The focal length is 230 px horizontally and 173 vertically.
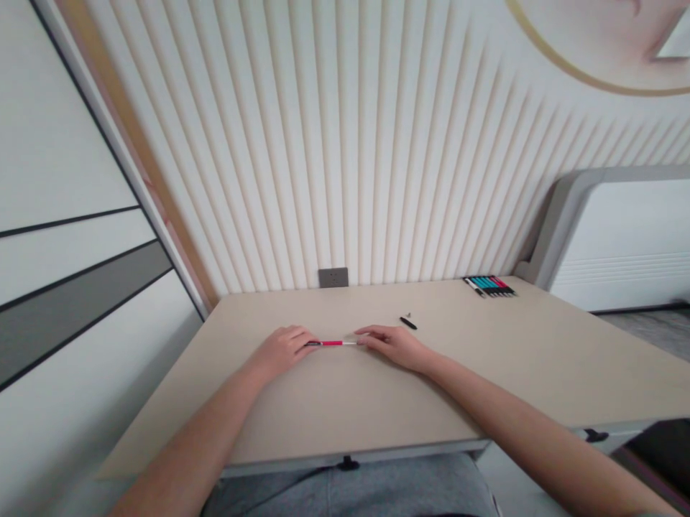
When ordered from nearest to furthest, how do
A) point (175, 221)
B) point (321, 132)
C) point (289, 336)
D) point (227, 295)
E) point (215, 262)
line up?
point (289, 336), point (321, 132), point (175, 221), point (215, 262), point (227, 295)

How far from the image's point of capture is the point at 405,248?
67.9 cm

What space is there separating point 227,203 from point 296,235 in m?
0.191

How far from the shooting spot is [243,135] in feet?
1.462

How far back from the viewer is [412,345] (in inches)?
15.42

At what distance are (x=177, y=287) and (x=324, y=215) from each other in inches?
18.19

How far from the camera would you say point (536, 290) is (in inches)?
28.33

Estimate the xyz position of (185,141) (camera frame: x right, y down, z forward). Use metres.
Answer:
(-0.321, -0.314, 0.435)

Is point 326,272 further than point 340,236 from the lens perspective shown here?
Yes

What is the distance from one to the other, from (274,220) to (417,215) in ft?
1.235

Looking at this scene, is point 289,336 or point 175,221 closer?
point 289,336

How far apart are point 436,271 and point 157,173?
0.809 meters

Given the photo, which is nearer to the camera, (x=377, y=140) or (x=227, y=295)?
(x=377, y=140)

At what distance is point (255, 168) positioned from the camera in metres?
0.485

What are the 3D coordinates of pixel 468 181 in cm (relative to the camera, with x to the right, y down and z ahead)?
(31.2, -25.8, 58.5)

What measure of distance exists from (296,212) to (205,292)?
435 mm

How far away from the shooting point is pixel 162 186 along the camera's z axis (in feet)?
1.575

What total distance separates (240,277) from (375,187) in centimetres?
49.6

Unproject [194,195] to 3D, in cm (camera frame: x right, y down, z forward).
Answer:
(-34.6, -19.3, 50.2)

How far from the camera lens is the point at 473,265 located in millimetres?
755

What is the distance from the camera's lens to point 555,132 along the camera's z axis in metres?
0.540

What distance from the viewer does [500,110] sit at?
493 mm

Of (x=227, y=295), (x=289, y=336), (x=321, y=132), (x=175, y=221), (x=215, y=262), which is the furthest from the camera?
(x=227, y=295)
